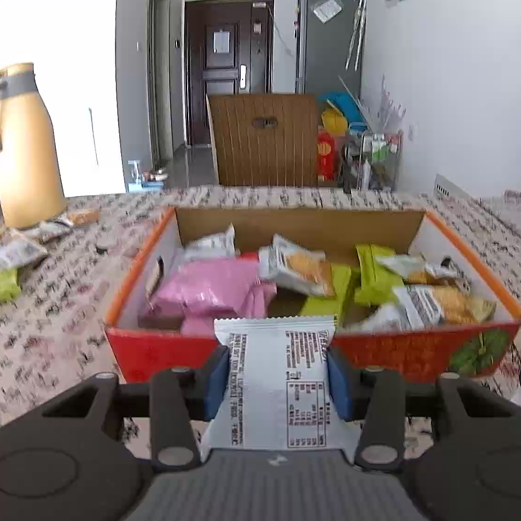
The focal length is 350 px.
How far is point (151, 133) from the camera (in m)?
3.20
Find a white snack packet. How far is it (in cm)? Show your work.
Location: (289, 265)
Edges: (259, 253), (331, 280)
Apparent span = √((331 - 259)² + (280 - 253)²) = 77 px
Real span ≈ 7.9 cm
Distance from the camera = focal length × real span / apparent span = 350 × 7.9 / 77 = 35.9 cm
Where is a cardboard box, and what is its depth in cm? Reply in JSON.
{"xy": [421, 355], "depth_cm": 23.8}
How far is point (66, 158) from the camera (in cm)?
240.2
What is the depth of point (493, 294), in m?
0.28
